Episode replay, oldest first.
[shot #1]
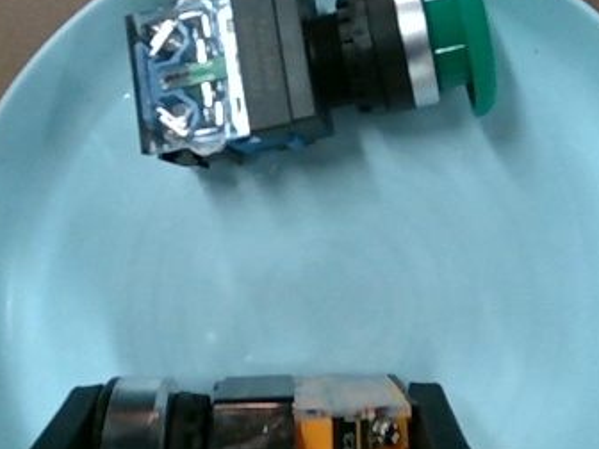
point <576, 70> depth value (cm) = 16
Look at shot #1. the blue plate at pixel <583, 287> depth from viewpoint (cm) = 16
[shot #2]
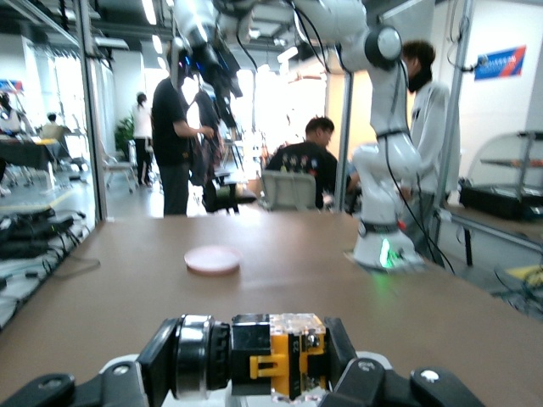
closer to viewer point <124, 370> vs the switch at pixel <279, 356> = point <124, 370>
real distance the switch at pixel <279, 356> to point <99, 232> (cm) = 141
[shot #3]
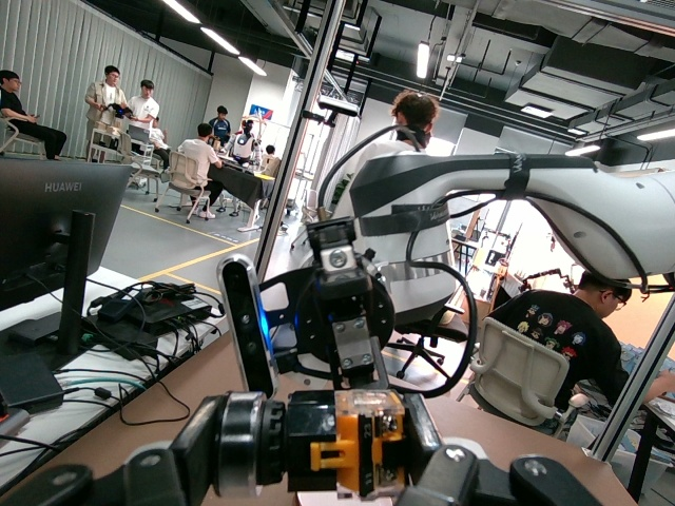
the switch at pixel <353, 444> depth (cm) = 14
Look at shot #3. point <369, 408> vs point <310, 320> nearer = point <369, 408>
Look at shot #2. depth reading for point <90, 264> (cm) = 104
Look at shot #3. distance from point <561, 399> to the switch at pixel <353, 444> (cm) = 241
